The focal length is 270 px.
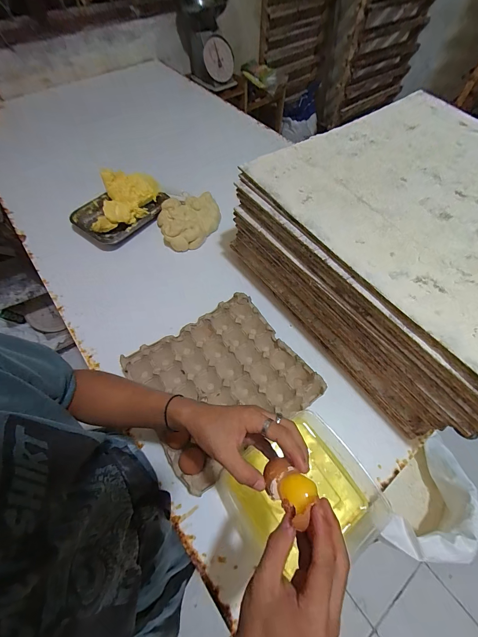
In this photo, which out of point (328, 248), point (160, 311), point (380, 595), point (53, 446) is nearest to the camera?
point (53, 446)

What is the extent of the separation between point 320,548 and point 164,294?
4.647 ft

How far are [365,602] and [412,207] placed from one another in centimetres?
134.6

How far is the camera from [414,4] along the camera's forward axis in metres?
1.52

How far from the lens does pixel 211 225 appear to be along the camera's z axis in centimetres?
76.7

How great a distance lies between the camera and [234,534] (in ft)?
1.47

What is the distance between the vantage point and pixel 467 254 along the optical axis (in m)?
0.43

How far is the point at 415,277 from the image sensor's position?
414mm

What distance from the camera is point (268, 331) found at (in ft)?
1.95

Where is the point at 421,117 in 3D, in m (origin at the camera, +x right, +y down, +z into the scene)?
(0.445, -0.493, 0.654)

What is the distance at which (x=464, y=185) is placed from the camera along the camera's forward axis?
52.9cm

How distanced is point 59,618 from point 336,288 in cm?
49.6

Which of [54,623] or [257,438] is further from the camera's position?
[257,438]

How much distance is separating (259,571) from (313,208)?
0.51 m

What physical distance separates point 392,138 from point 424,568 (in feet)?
4.79

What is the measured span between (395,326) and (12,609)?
1.584ft

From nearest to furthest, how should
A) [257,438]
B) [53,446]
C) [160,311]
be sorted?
[53,446]
[257,438]
[160,311]

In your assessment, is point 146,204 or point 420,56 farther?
point 420,56

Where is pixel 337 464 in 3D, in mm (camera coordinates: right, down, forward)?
(180, 266, 486)

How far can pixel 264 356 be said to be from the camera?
1.808 feet

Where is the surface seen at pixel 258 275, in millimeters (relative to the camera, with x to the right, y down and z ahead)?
(50, -111, 683)

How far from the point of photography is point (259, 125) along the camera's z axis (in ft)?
3.77
